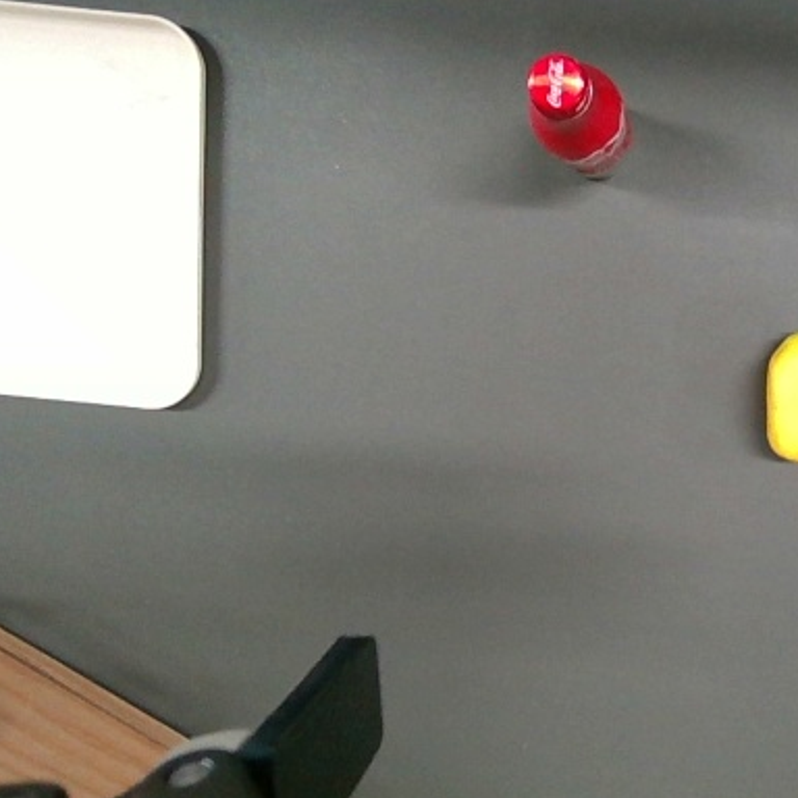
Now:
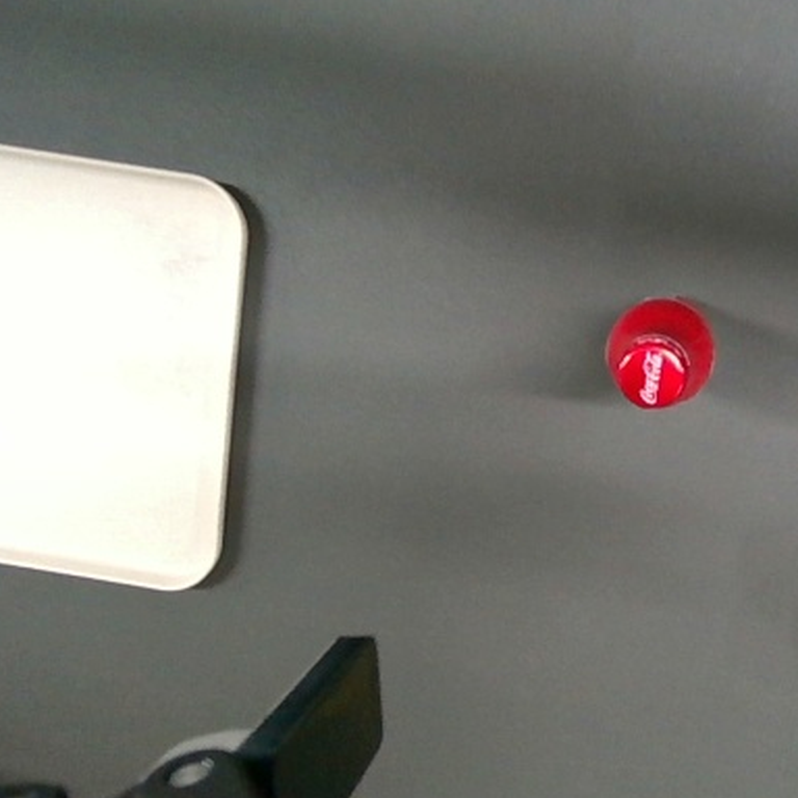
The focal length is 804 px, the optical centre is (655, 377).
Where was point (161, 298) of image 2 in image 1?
[131, 136]
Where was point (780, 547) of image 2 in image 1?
[709, 329]
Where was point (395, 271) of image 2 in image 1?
[345, 97]
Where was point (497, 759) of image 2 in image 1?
[467, 548]
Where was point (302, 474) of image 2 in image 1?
[271, 293]
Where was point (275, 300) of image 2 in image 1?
[236, 131]
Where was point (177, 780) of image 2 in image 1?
on the gripper
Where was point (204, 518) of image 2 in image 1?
[184, 341]
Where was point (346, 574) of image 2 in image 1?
[317, 384]
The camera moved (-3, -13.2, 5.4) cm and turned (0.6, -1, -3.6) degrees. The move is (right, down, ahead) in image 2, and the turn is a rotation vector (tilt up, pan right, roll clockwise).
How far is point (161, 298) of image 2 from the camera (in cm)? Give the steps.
In image 1: (131, 136)
Lens distortion: small
Corrected for the turn = (131, 136) rotated by (-0.6, 1, 3.6) degrees = (168, 116)
Disparity in y = 116 − 298 = -182 px
Pixels from centre = 116 − 377 = -261 px
Depth = (focal length × move down − pixels from centre × move ahead) / disparity = (804 × (-13.2) − (-261) × 5.4) / (-182) = (-10612.8 − (-1409.4)) / (-182) = -9203.4 / (-182) = 50.6 cm
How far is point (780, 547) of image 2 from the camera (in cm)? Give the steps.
In image 1: (709, 329)
Lens distortion: small
Corrected for the turn = (709, 329) rotated by (-0.6, 1, 3.6) degrees = (726, 341)
Disparity in y = 341 − 547 = -206 px
Pixels from centre = 341 − 377 = -36 px
Depth = (focal length × move down − pixels from centre × move ahead) / disparity = (804 × (-13.2) − (-36) × 5.4) / (-206) = (-10612.8 − (-194.4)) / (-206) = -10418.4 / (-206) = 50.6 cm
